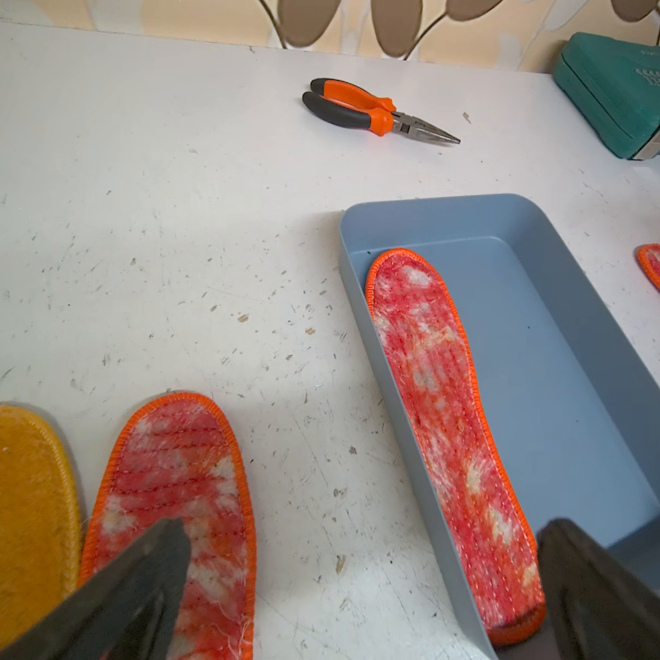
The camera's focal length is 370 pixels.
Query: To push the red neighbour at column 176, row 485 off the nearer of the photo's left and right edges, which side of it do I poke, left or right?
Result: right
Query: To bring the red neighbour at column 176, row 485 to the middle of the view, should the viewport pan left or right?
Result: left
